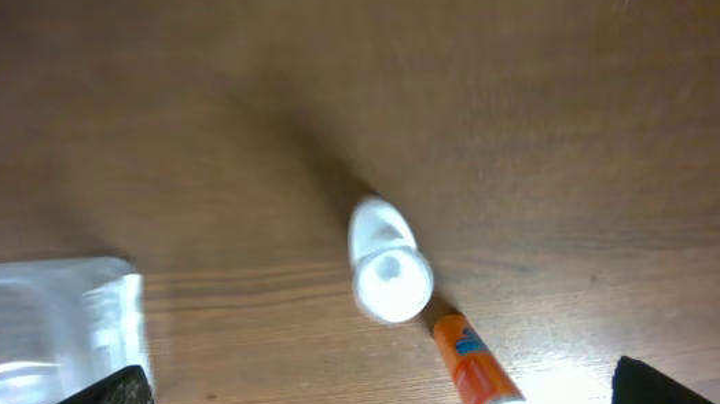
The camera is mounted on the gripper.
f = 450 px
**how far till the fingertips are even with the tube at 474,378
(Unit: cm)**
Approximately 9.9 centimeters.

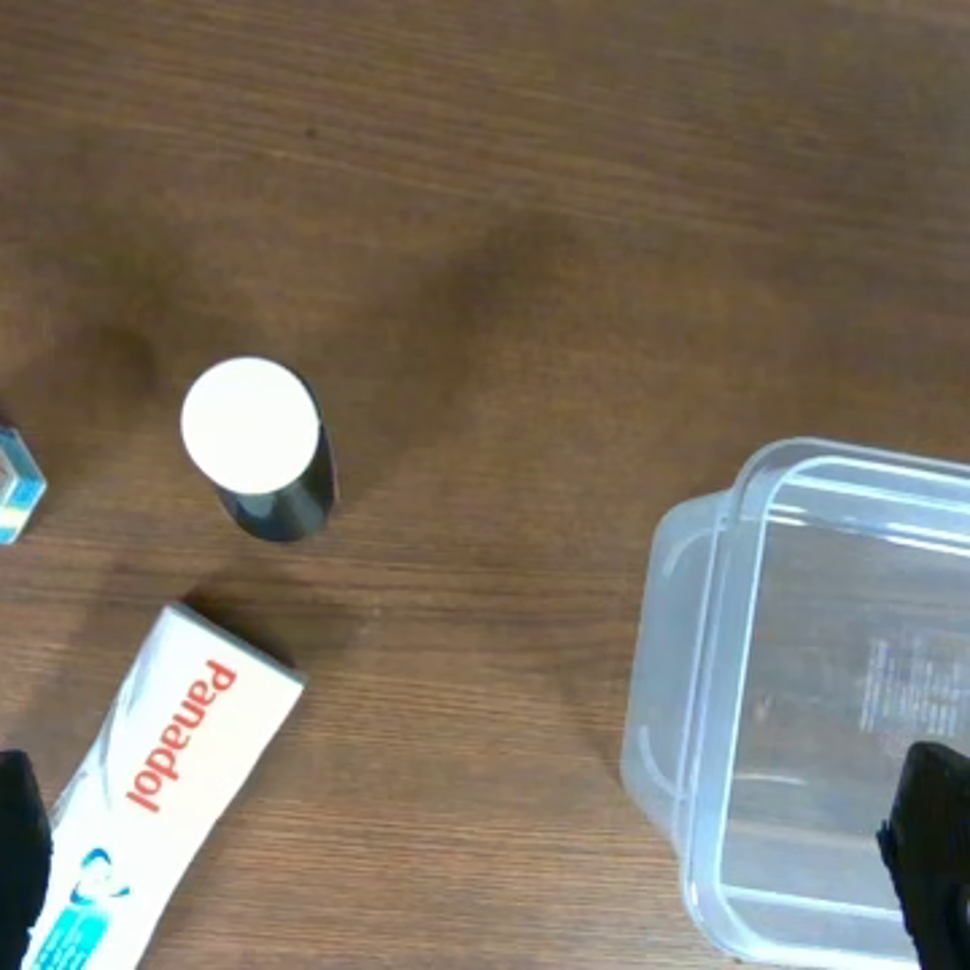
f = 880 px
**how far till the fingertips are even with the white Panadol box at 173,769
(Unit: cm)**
Approximately 12.8 centimeters.

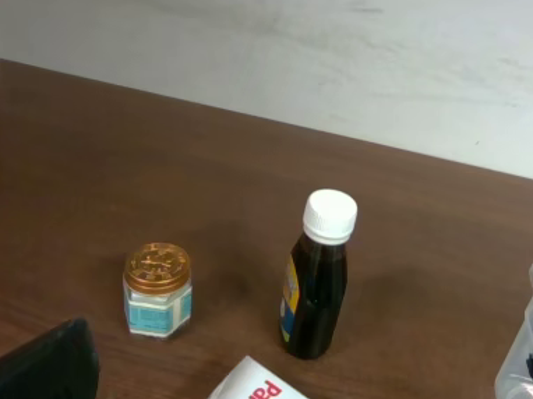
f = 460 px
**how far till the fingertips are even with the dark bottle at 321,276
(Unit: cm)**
Approximately 14.4 centimeters.

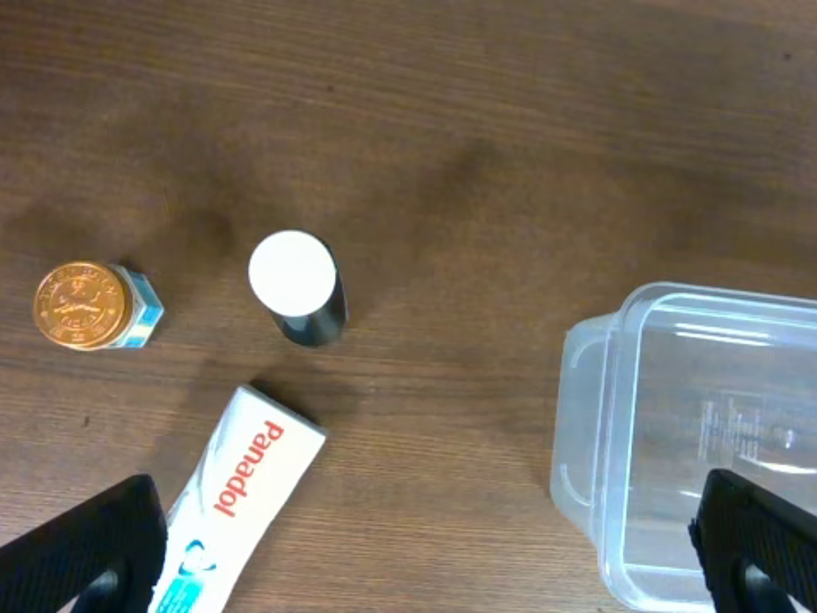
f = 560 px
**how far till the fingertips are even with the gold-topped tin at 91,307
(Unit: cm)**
Approximately 14.7 centimeters.

